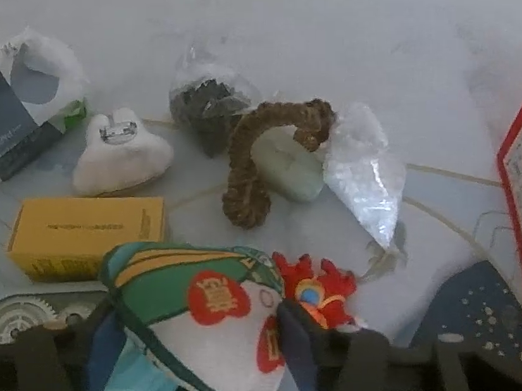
> After a pan to centre the box near (62, 238) that stops halfway, on which side of centre does the box near (62, 238) remain, left or right?
Left.
> Should a planner that only sees the right half of the picture be able to grasp the box near (62, 238)?
No.
